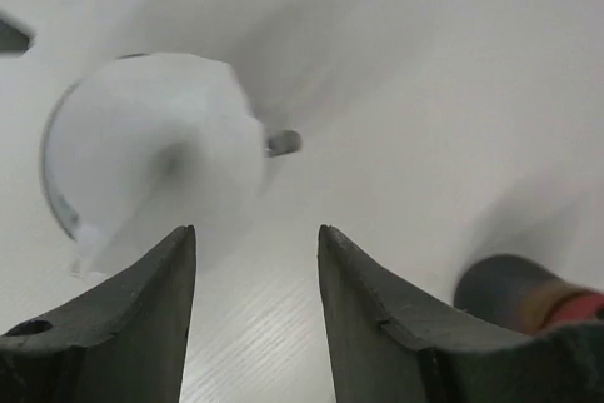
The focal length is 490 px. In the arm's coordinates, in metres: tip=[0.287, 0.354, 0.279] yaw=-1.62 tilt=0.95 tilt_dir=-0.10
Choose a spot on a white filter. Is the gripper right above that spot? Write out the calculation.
White filter: pixel (155, 145)
Where the gripper would land: (246, 226)
Offset right in the picture ~ -0.051 m
Offset up in the picture ~ 0.046 m
Picture right, in the arm's axes = (cos(yaw), sin(yaw)) = (cos(-1.62), sin(-1.62)) = (-0.049, -0.999)
Picture up, in the arm's axes = (-sin(yaw), cos(yaw)) = (0.999, -0.049)
Move = offset right * picture right + offset up * picture up = -0.051 * (-0.049, -0.999) + 0.046 * (0.999, -0.049) = (0.048, 0.049) m
Target = tip + move = (0.287, 0.354) + (0.048, 0.049) = (0.335, 0.403) m
Length of the move = sqrt(0.048**2 + 0.049**2) = 0.069 m
Lined up (within 0.02 m)? 0.069 >= 0.02, so no
